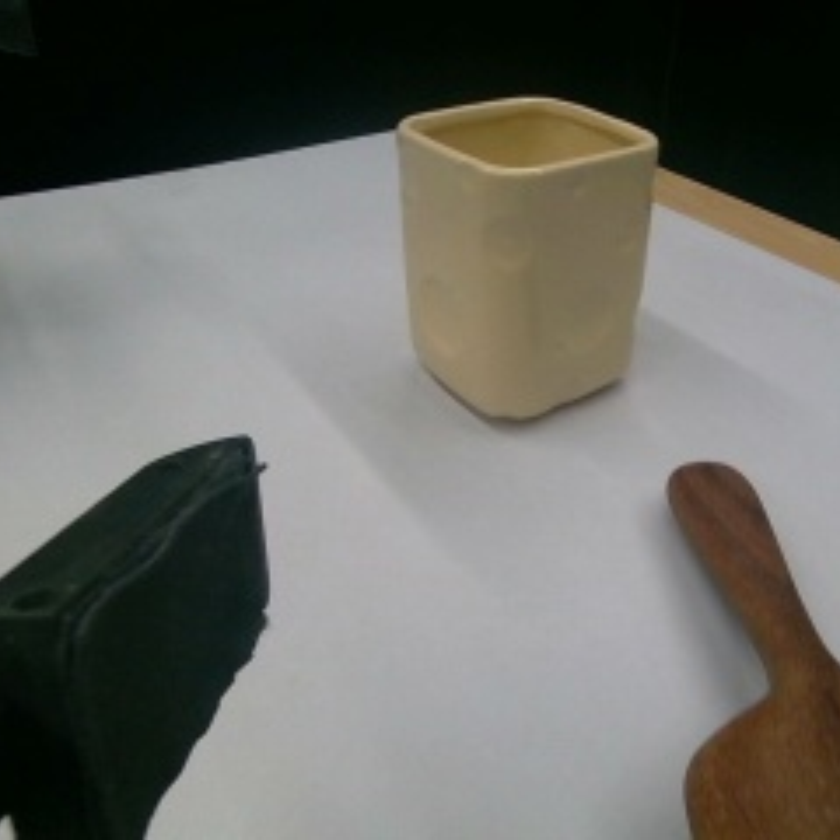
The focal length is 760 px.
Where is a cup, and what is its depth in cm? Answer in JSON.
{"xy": [561, 292], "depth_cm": 28.8}
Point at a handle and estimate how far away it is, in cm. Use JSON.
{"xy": [708, 491], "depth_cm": 25.8}
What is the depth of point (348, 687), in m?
0.220
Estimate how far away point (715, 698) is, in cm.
22.0
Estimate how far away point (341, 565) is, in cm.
25.8
